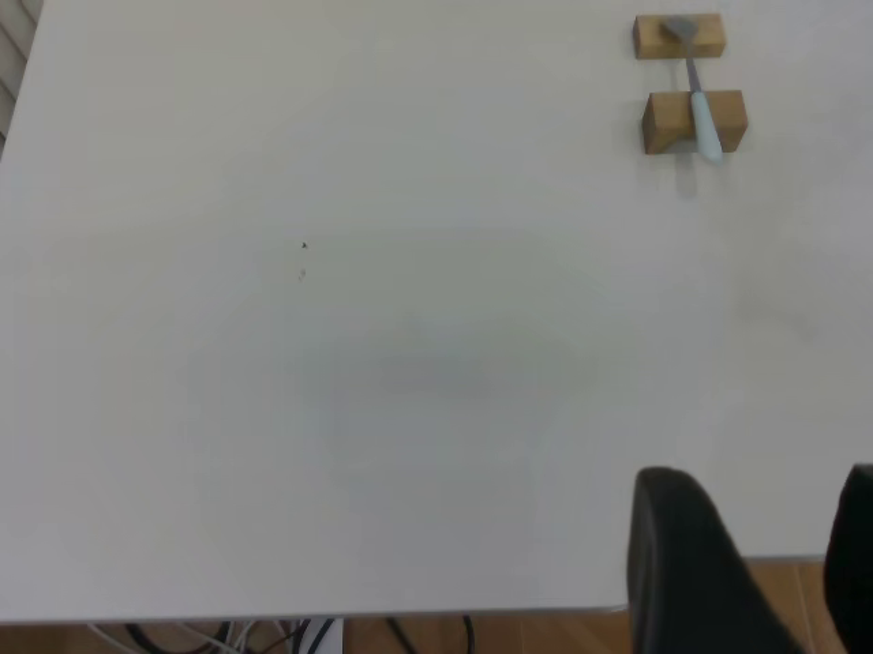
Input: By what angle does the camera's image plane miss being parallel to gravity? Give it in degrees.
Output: 63°.
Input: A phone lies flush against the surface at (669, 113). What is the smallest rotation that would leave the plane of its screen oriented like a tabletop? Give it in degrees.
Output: 10°.
